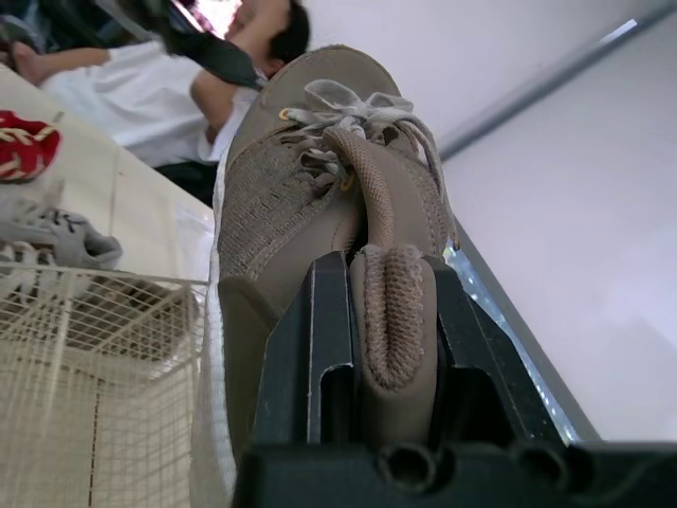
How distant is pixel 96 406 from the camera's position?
377 mm

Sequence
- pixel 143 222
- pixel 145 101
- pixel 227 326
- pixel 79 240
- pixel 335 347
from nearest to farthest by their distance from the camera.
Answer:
pixel 335 347
pixel 227 326
pixel 79 240
pixel 143 222
pixel 145 101

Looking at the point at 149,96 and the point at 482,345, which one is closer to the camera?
the point at 482,345

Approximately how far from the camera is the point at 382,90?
0.172 metres

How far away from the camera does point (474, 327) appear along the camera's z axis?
0.067 meters

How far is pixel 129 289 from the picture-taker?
38.5 cm

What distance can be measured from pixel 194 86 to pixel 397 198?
92.5 centimetres

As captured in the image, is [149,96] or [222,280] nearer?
[222,280]

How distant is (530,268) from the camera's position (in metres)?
0.929

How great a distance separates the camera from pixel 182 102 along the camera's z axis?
927 millimetres

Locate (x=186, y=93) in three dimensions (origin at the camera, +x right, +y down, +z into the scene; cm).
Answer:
(-34.2, -35.9, 92.9)

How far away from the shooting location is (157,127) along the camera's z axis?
0.926m

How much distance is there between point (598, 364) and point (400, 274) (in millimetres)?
930

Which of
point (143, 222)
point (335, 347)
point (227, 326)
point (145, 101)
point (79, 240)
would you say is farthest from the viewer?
point (145, 101)

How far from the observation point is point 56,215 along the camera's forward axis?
1.354ft

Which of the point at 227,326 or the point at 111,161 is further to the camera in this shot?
the point at 111,161

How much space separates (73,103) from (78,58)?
0.128 meters

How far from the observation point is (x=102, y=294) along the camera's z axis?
372 mm

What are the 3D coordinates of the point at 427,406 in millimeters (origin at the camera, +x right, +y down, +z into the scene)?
(14, 24, 63)

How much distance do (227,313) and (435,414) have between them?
0.204 ft

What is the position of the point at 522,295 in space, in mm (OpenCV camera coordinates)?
(412, 97, 921)

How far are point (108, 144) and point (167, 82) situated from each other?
34.0 centimetres

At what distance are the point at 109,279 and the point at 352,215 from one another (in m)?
0.349
